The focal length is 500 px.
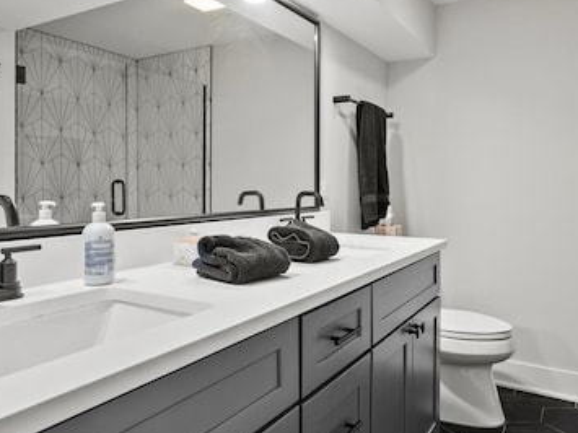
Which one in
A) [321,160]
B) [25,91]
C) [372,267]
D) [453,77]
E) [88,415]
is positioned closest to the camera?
[88,415]

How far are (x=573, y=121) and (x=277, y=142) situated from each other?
1686 mm

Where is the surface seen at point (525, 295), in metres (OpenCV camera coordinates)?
(1.35, 0.44, 2.84)

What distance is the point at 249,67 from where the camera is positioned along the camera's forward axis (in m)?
1.98

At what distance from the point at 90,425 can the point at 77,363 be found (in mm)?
85

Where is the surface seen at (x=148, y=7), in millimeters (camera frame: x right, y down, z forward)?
(-438, -660, 1527)

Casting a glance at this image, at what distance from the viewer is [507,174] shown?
2.85 metres

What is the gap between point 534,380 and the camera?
2816 millimetres

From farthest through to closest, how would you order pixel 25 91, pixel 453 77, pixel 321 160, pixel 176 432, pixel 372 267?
pixel 453 77 → pixel 321 160 → pixel 372 267 → pixel 25 91 → pixel 176 432

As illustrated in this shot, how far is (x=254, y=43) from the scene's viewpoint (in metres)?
2.00

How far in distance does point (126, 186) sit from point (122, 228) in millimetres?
123

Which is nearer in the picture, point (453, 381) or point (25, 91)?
point (25, 91)

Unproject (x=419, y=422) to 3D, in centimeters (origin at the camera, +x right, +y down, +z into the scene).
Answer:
(48, 75, 188)

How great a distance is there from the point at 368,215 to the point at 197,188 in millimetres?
1262

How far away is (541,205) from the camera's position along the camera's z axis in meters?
2.76

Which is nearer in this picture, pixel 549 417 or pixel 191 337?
pixel 191 337

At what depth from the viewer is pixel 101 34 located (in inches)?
53.6

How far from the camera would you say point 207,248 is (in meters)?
1.33

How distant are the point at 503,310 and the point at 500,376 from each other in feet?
1.24

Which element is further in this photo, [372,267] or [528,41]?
[528,41]

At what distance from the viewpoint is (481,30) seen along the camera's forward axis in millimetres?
2869

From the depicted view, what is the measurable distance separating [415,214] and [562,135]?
0.95m

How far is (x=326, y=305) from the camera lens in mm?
1222
